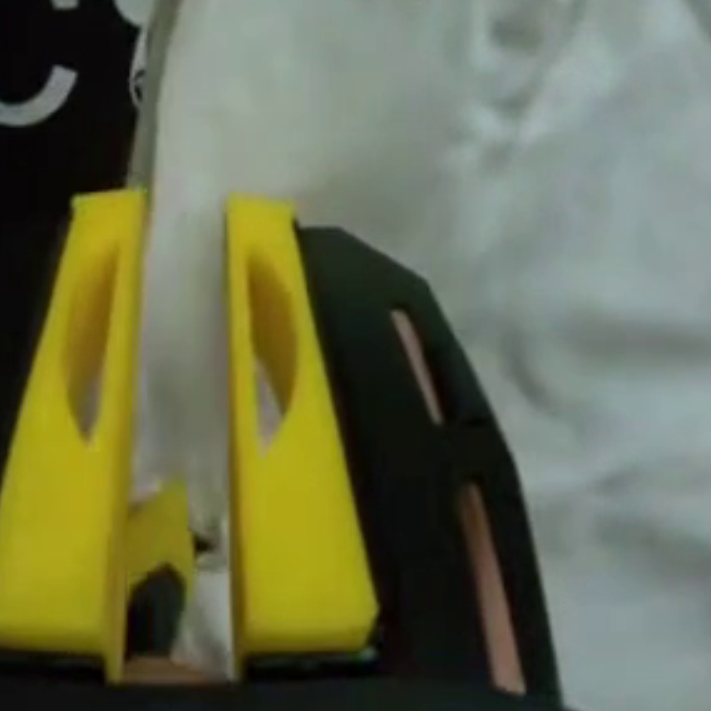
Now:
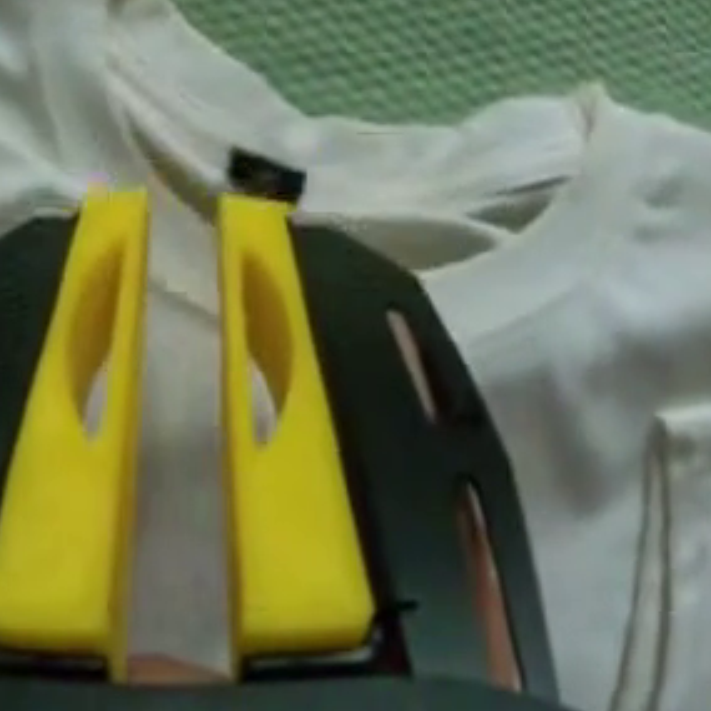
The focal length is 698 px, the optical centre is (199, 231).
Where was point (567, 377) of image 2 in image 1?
out of view
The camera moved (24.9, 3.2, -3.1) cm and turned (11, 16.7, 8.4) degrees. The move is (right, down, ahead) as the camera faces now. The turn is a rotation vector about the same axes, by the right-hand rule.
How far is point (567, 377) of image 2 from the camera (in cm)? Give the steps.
In image 1: out of view, so can't triangulate
Depth ≈ 19.7 cm
